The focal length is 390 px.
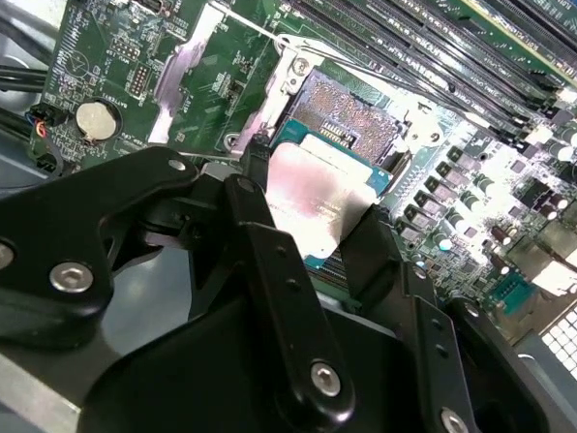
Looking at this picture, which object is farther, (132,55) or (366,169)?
(132,55)

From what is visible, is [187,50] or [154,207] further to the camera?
[187,50]

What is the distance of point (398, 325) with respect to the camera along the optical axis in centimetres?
9.6

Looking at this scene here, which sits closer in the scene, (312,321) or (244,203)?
(312,321)

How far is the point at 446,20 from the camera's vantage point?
181 mm

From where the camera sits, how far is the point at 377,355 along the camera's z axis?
81 millimetres

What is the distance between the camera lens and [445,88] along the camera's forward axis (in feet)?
0.644

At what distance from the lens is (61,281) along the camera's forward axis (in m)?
0.060

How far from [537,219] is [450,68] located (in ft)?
0.370

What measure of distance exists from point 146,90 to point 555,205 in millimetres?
233

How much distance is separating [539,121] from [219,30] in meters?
0.166

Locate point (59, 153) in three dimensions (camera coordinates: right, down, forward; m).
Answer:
(-0.122, -0.033, 0.202)

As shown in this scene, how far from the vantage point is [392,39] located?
0.184 meters

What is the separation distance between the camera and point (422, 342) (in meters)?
0.083

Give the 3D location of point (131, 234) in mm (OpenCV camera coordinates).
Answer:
(-40, 5, 97)

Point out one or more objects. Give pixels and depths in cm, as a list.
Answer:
- open socket (352, 108): 19.9 cm
- cpu (317, 186): 14.2 cm

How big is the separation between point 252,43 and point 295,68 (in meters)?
0.025

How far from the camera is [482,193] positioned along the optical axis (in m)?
0.224
